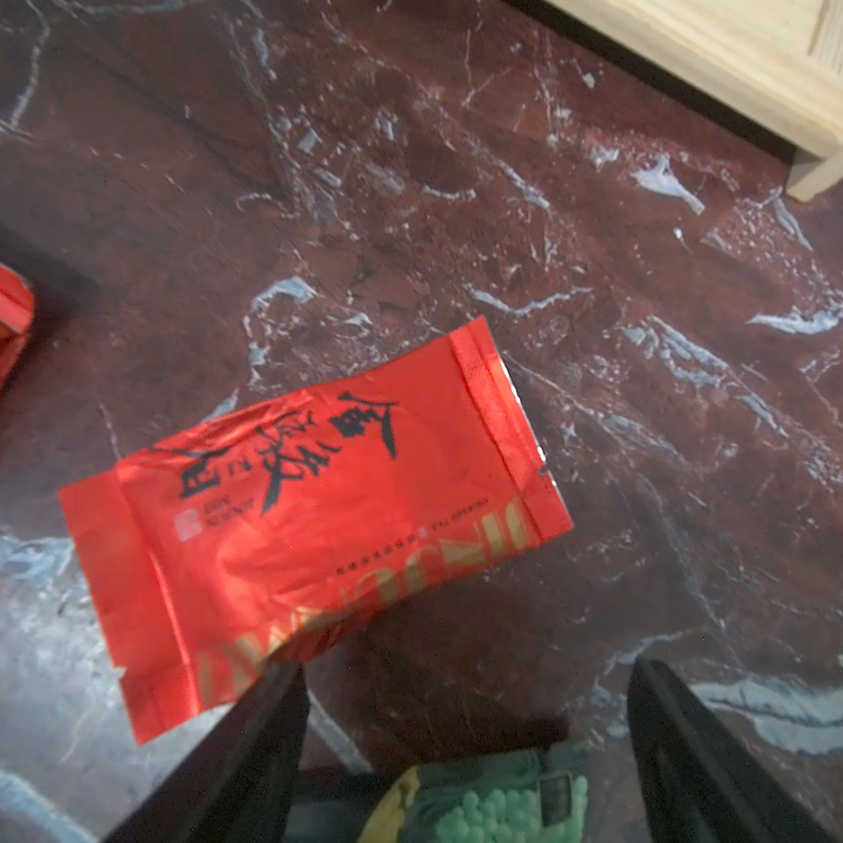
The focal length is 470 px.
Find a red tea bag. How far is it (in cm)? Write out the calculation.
Pixel: (353, 493)
Endpoints: (100, 616), (528, 422)
Size in the image = √((528 − 100)² + (616 − 422)²) = 470 px
Real size ≈ 10.3 cm
Distance from the camera = focal length × real size / size in the image = 470 × 10.3 / 470 = 10.3 cm
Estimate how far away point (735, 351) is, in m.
0.15
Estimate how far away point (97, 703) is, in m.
0.11
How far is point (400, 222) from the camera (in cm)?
14.0
